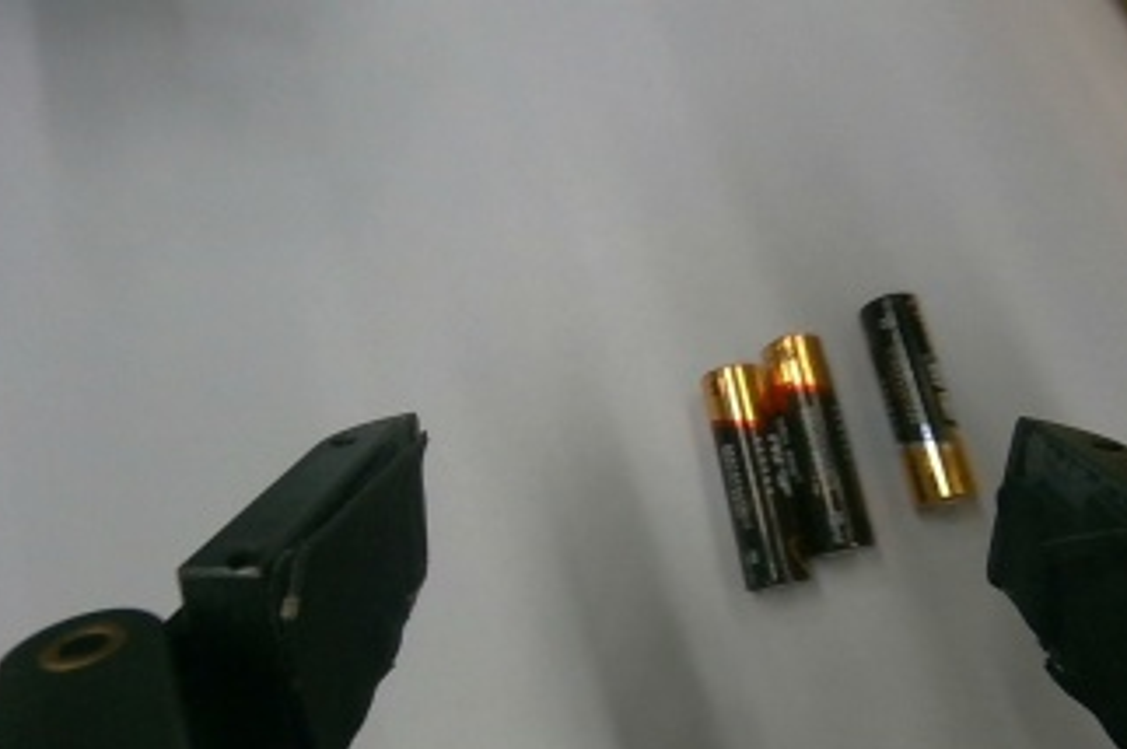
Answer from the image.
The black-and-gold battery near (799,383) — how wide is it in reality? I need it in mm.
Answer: ~13 mm
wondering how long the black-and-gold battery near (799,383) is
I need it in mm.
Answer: ~49 mm
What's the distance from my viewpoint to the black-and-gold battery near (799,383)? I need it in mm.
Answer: ~169 mm
